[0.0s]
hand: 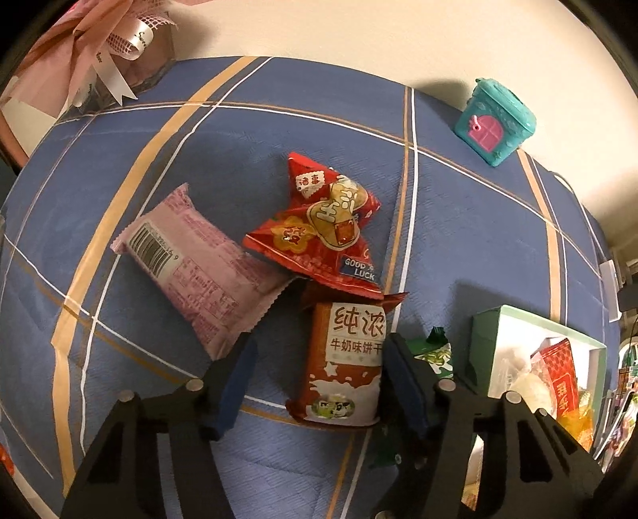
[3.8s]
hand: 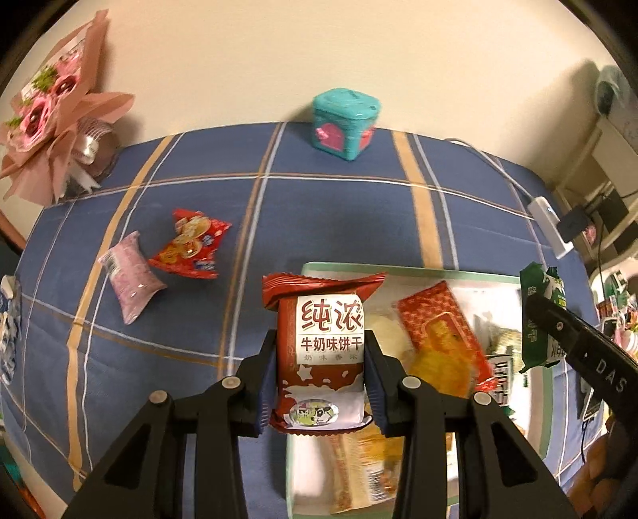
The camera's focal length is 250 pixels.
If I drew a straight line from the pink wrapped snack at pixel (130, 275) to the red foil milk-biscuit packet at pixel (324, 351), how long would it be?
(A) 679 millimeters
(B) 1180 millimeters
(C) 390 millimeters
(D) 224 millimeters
D
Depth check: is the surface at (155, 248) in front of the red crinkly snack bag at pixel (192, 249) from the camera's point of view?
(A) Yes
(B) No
B
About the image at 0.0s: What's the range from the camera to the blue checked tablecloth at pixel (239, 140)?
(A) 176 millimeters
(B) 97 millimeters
A
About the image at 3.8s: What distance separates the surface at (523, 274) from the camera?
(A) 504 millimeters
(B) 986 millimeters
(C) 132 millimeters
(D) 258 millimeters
C
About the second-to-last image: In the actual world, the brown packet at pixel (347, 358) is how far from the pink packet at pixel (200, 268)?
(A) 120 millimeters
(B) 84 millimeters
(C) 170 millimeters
B
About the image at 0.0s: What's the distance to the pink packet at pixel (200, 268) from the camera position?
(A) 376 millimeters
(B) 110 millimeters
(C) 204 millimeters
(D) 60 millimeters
B
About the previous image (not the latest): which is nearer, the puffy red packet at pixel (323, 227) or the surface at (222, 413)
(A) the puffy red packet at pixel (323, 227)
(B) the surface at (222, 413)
B
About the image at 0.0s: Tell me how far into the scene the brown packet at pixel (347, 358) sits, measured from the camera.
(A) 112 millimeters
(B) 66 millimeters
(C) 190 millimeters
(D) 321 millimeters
A
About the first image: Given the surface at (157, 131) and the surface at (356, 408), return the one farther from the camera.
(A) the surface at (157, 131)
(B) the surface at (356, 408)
A
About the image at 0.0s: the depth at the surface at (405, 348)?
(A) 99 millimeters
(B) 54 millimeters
A
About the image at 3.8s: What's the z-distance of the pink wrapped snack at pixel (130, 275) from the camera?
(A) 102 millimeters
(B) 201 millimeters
B
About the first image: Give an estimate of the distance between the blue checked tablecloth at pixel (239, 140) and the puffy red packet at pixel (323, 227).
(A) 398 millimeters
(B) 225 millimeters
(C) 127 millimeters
C
